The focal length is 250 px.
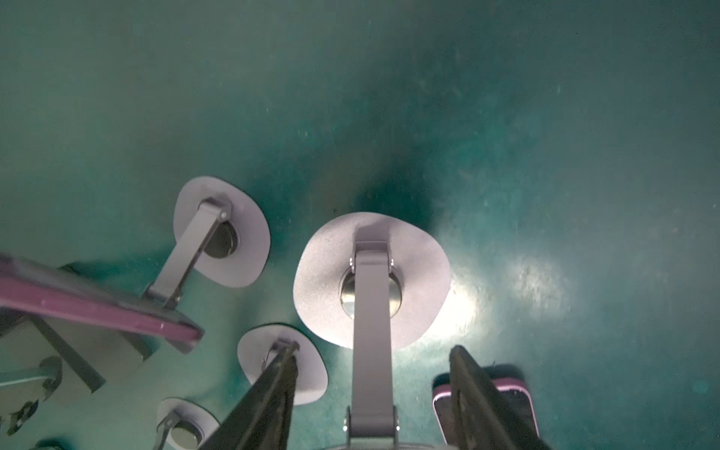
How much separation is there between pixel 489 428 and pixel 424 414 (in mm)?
192

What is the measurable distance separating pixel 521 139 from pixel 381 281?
0.11m

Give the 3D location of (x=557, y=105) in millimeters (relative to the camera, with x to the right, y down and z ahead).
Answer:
(102, -58, 139)

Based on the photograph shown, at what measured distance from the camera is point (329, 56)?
153mm

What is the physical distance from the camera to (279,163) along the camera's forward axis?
0.578 feet

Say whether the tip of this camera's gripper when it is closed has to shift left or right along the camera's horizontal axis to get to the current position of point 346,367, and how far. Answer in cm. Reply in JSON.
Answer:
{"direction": "left", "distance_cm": 2.2}

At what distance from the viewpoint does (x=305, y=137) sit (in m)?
0.17

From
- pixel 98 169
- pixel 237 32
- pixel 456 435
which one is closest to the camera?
pixel 456 435

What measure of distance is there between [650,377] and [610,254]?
94 millimetres

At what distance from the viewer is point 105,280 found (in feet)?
0.77

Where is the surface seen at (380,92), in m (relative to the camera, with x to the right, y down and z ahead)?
(0.005, -0.071, 0.153)

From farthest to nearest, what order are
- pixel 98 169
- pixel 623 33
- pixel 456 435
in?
pixel 98 169, pixel 623 33, pixel 456 435

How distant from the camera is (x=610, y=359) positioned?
173mm

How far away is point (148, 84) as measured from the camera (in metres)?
0.18

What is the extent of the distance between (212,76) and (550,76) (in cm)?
20.7

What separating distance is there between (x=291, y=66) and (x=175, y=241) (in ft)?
0.54

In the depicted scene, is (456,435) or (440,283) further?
(440,283)

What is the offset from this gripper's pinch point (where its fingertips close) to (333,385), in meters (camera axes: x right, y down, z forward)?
(-0.034, 0.089, 0.129)

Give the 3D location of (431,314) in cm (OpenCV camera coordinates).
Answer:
(3.2, 5.1, 14.2)

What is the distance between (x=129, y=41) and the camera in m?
0.17

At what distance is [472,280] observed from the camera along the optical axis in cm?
17.5

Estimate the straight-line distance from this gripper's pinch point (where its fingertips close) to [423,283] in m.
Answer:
0.05

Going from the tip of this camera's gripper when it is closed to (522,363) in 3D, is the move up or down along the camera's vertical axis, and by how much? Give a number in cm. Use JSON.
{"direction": "down", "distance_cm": 5.1}

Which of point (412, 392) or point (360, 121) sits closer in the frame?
point (360, 121)

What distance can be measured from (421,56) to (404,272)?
0.12m

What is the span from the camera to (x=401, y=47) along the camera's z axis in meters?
0.14
